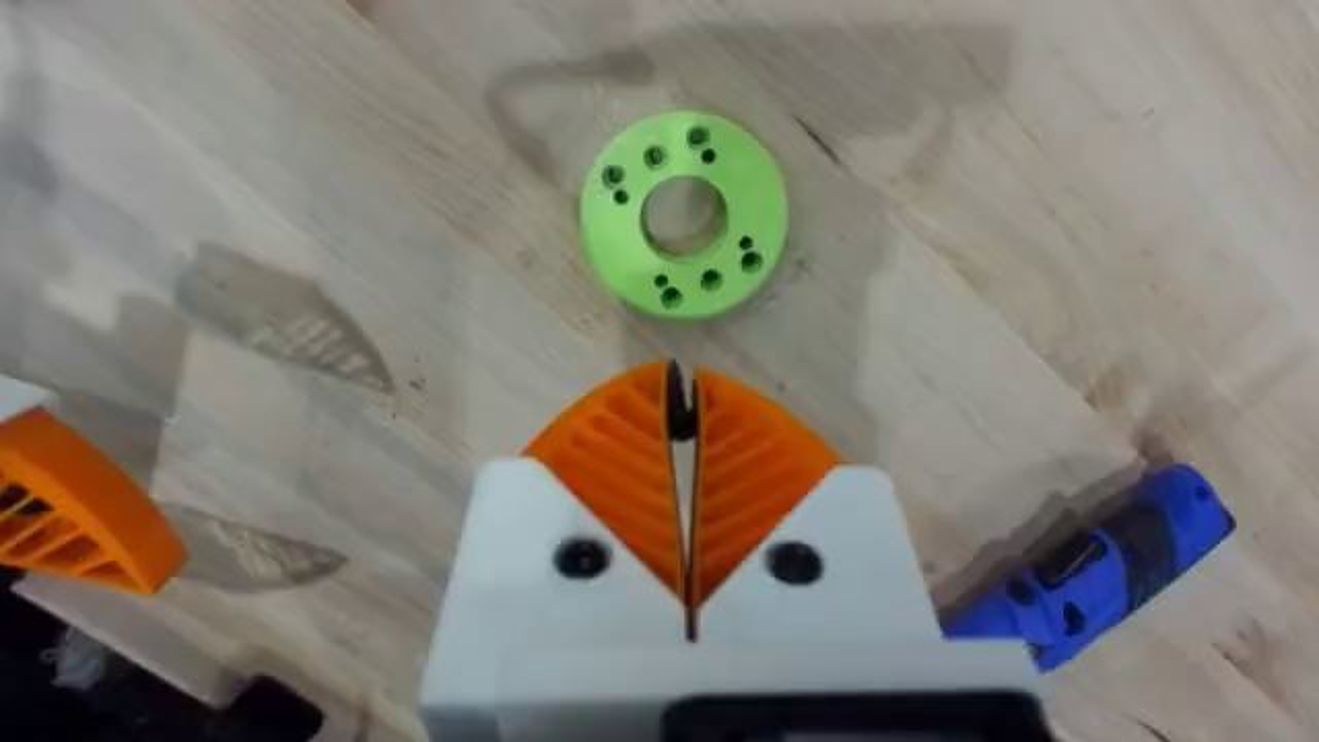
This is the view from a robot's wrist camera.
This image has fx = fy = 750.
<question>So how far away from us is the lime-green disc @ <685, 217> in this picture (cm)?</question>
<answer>33.3 cm</answer>
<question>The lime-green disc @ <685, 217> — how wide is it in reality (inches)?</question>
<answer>3.4 in</answer>
